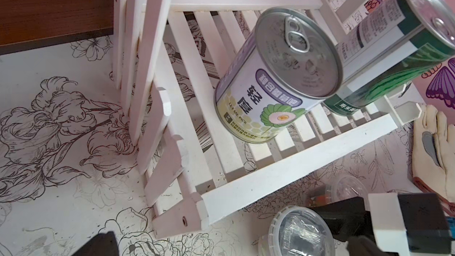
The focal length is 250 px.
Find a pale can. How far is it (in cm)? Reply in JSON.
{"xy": [284, 74], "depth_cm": 16.0}
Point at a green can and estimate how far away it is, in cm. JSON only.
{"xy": [410, 34], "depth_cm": 19.9}
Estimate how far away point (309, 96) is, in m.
0.159
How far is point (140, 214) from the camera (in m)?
0.280
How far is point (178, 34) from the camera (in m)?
0.244
